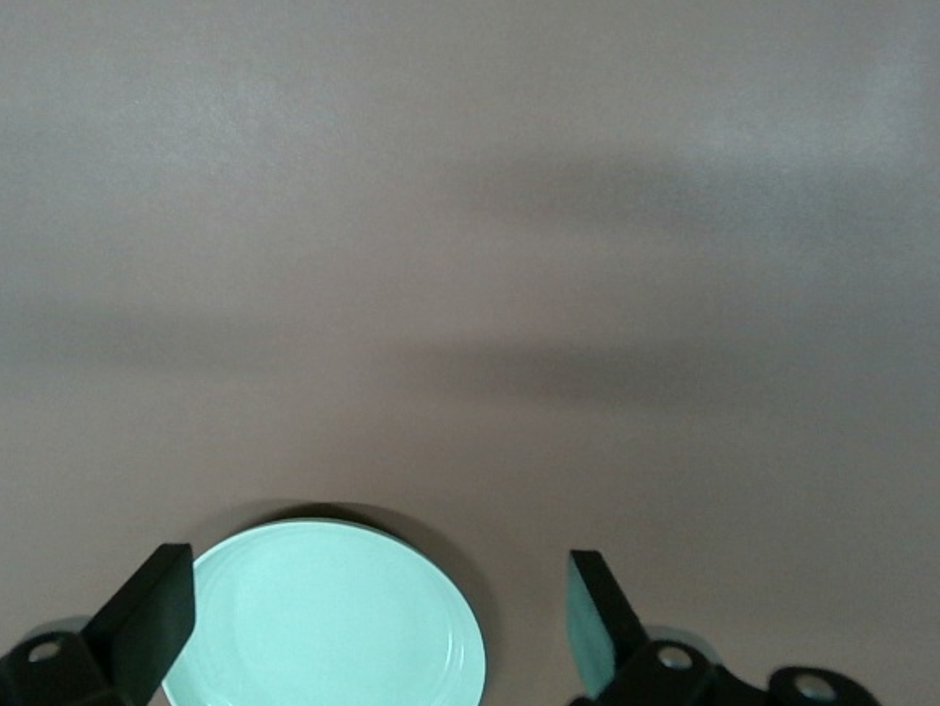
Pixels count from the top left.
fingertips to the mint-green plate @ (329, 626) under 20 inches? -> yes
